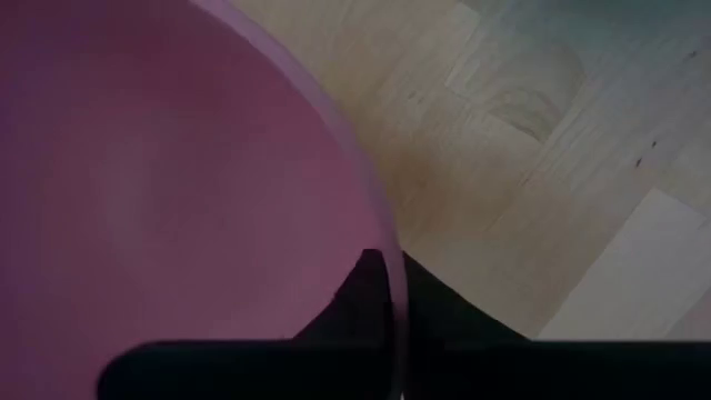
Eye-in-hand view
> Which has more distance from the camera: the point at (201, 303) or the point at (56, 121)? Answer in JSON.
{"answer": "point at (201, 303)"}
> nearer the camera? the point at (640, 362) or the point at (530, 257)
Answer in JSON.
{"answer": "point at (640, 362)"}
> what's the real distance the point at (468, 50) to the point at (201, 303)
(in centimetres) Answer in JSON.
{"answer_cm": 13.7}
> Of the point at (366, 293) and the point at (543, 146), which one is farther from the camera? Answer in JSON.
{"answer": "point at (543, 146)"}
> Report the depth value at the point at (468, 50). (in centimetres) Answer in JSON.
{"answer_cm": 12.8}
